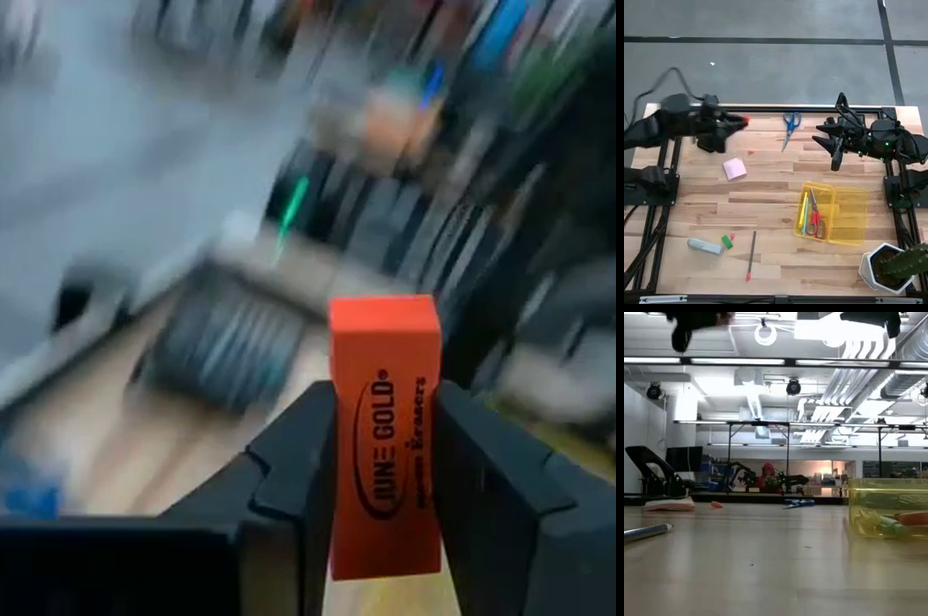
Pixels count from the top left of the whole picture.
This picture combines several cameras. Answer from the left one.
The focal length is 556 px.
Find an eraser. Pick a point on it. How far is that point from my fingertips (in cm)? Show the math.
Where the fingertips would meet: at (388, 409), depth ≈ 11.0 cm
Eraser: at (383, 426), depth ≈ 10.0 cm
Forward = object depth − fingertip depth = 10.0 − 11.0 = -1.0 cm
Right of the fingertips ≈ -0.2 cm
Down from the fingertips ≈ 0.1 cm
Distance = √(forward² + right² + down²) = √((-1.0)² + (-0.2)² + 0.1²) = 1.0 cm
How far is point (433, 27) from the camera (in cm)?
318.8
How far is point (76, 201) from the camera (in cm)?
262.5
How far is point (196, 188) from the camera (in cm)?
314.8
